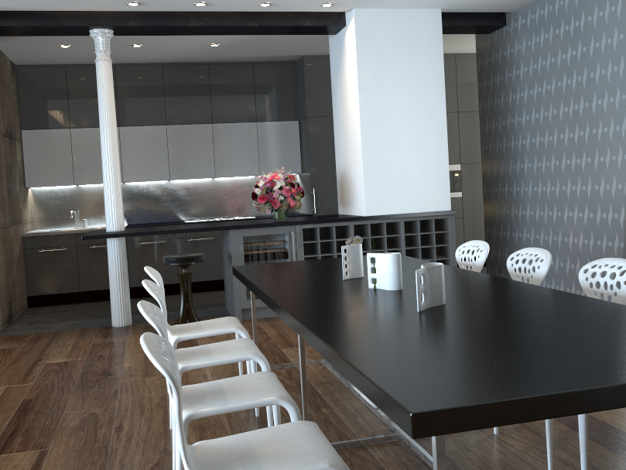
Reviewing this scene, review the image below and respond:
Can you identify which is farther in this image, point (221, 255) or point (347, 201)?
point (221, 255)

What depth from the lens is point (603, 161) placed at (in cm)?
602

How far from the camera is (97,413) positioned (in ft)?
13.3

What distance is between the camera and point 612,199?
5.95m

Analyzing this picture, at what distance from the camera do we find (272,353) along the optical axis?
528 centimetres

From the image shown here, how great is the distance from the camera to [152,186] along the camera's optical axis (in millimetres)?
9333

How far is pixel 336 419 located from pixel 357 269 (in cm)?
81

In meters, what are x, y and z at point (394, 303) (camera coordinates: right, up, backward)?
(0.35, -0.29, -2.95)

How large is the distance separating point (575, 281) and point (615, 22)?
2388 millimetres

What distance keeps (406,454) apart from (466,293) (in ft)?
2.60

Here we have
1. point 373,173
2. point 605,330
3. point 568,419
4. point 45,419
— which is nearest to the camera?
point 605,330

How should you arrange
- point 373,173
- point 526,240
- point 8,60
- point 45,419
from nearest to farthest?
point 45,419
point 373,173
point 526,240
point 8,60

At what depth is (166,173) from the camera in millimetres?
9003

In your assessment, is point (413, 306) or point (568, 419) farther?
point (568, 419)

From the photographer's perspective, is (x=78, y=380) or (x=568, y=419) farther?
(x=78, y=380)

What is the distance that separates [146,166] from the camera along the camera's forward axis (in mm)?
8947

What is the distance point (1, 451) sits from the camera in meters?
3.51

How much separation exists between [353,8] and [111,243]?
332 centimetres

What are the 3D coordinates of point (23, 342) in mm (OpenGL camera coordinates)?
(-2629, -976, -6264)

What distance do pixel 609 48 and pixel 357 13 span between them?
2.36 metres

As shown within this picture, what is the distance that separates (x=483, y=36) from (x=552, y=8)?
142cm

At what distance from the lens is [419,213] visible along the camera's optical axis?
699cm

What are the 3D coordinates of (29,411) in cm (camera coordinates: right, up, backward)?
(-171, -106, -417)
